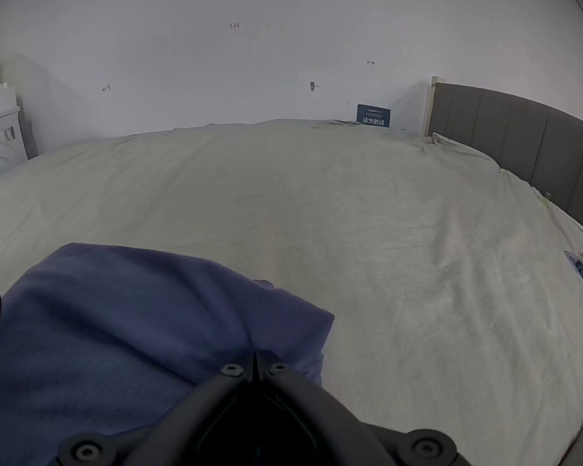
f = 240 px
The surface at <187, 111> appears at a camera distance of 93.6 centimetres.
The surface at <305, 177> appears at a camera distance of 36.6 centimetres.
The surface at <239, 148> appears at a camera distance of 49.8 centimetres.
